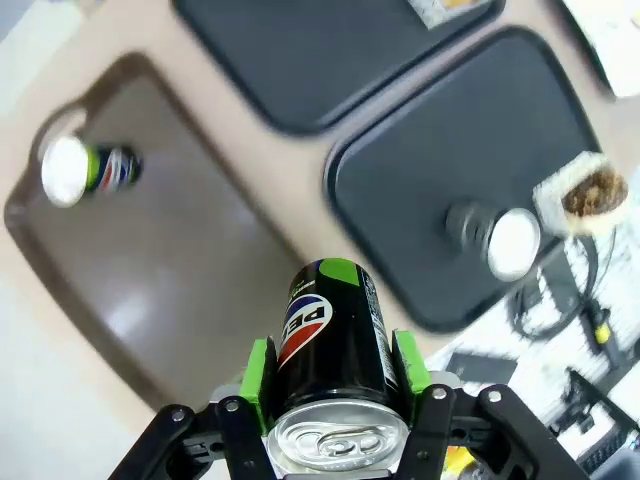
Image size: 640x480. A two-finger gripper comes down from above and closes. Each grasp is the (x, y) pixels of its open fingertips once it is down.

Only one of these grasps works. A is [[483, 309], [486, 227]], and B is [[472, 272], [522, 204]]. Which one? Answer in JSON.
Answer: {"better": "B", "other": "finger_hits_object"}

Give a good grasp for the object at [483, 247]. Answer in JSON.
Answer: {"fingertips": [[481, 276], [513, 199]]}

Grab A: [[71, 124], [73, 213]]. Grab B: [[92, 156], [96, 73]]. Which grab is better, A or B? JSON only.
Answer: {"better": "A", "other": "finger_hits_object"}

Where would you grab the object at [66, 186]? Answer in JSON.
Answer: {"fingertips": [[80, 127], [83, 208]]}

